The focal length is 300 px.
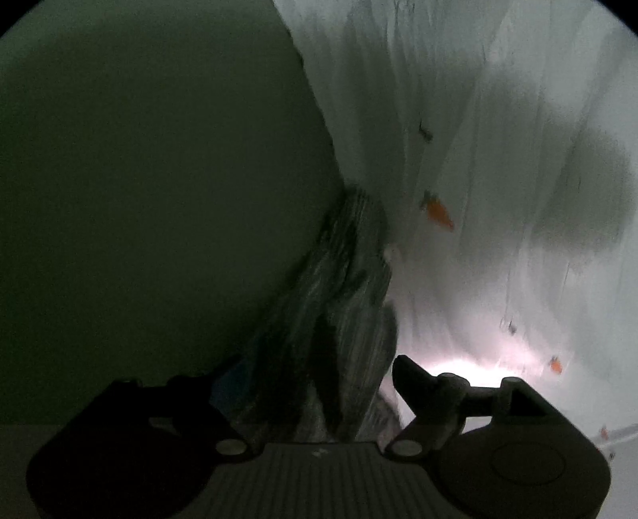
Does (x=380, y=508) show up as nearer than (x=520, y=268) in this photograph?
Yes

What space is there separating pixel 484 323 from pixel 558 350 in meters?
0.196

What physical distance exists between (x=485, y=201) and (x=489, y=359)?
0.360 m

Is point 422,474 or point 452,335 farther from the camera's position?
point 452,335

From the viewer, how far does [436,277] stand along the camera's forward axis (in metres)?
0.489

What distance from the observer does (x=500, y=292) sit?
0.448 metres

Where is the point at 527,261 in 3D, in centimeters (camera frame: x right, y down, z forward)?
(32.1, -4.0, 38.8)

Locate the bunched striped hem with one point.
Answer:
(342, 311)

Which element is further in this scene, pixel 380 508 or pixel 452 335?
pixel 452 335

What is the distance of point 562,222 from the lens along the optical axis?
32.1 cm

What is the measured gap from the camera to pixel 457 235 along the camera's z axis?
41.9 centimetres

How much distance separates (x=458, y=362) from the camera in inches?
23.33

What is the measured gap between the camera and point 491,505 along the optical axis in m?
0.038

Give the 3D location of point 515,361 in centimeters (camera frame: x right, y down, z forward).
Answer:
(40.9, 15.8, 52.4)

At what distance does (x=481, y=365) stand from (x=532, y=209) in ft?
1.227

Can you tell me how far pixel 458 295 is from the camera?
0.490 m

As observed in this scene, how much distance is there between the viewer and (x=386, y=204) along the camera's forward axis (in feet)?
1.438

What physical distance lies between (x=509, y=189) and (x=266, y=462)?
1.375 ft
